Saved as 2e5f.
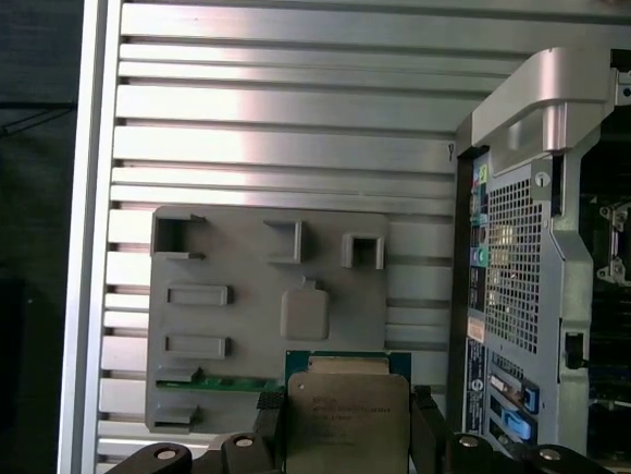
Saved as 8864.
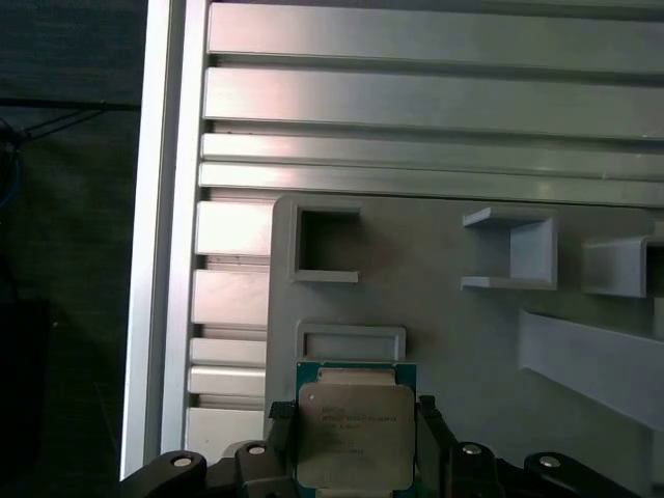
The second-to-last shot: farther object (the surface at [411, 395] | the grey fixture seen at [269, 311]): The grey fixture seen at [269, 311].
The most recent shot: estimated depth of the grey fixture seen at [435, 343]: 0.229 meters.
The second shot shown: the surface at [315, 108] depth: 0.242 meters.
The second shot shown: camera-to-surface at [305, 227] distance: 0.215 meters.
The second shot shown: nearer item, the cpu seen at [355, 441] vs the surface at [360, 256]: The cpu seen at [355, 441].
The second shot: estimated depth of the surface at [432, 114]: 0.241 meters.
